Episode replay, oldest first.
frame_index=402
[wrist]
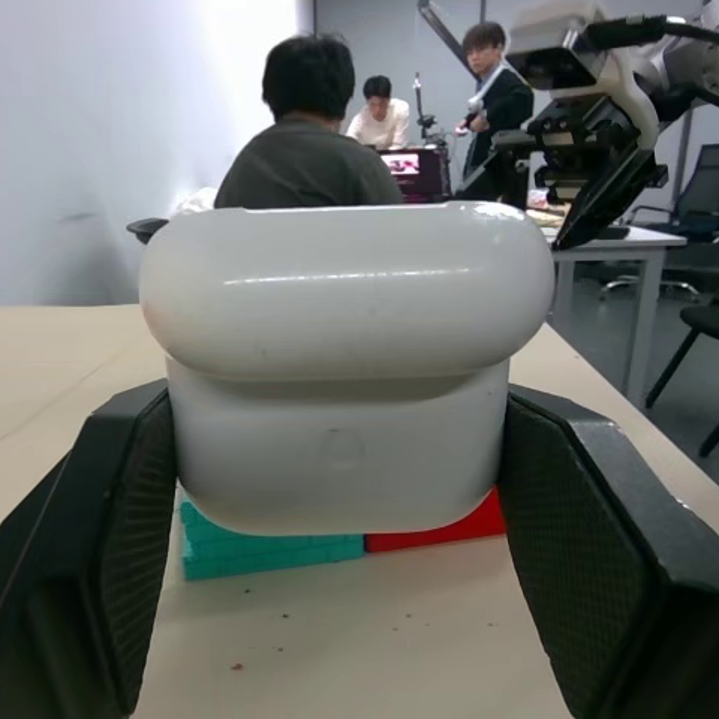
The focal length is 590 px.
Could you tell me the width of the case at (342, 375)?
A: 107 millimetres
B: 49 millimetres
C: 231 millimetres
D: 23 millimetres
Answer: B
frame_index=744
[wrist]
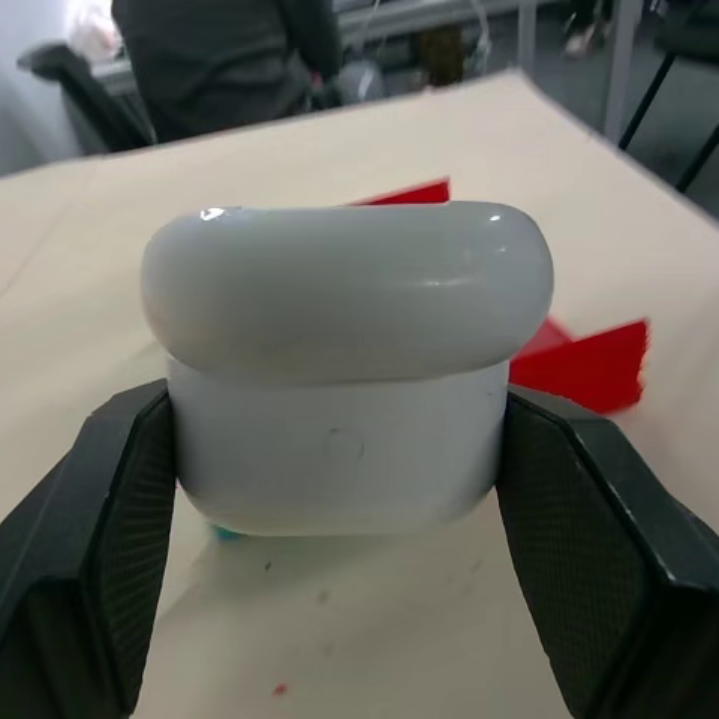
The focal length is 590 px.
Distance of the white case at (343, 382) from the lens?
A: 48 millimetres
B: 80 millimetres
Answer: B
